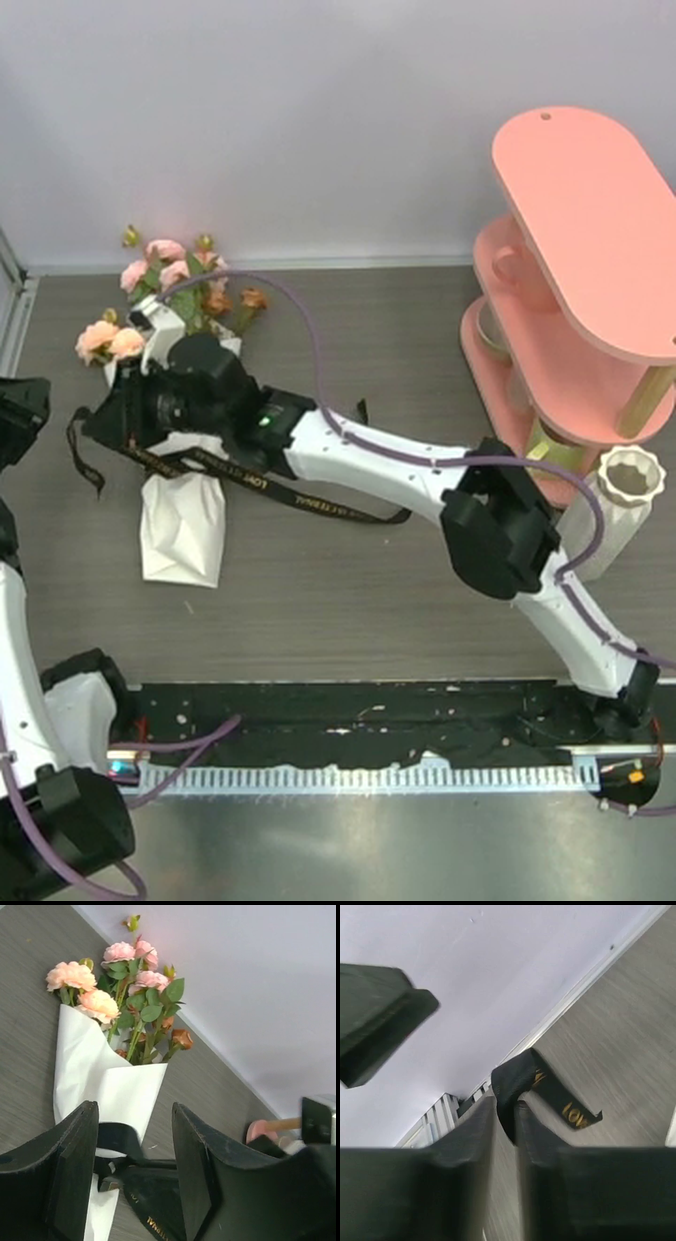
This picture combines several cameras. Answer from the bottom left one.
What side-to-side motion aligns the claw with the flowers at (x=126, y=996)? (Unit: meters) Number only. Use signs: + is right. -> -0.021
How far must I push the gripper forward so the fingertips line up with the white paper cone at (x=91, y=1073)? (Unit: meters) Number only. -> 0.175
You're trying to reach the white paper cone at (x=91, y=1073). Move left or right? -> left
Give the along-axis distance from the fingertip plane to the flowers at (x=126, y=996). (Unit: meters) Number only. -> 0.374
